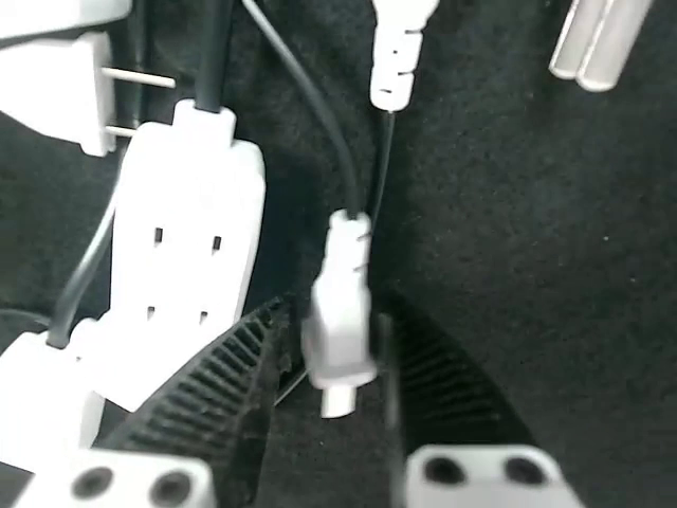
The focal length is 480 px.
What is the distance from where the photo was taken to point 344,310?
5.01 inches

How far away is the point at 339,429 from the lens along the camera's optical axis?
175 mm

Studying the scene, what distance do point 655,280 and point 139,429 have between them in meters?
0.136

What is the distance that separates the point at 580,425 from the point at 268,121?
14.4cm

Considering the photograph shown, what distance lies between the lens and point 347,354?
5.13 inches

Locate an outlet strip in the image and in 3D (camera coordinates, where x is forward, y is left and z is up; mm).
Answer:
[185,254], at (121, 37, -2)

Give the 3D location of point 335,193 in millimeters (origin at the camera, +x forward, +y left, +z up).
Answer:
(132, -1, 15)

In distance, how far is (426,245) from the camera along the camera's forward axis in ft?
0.443

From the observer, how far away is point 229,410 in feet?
0.305

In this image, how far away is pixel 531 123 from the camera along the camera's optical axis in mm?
115

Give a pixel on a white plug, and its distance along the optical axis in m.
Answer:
(339, 329), 0.128 m

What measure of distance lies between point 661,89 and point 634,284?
0.054m

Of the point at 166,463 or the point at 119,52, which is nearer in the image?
the point at 166,463

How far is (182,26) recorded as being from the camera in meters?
0.112

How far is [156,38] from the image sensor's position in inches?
4.48

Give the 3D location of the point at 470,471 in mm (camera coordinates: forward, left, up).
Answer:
(76, -22, -35)

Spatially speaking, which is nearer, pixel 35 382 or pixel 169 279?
pixel 169 279

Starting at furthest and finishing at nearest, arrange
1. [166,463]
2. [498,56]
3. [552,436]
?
[552,436] > [498,56] > [166,463]
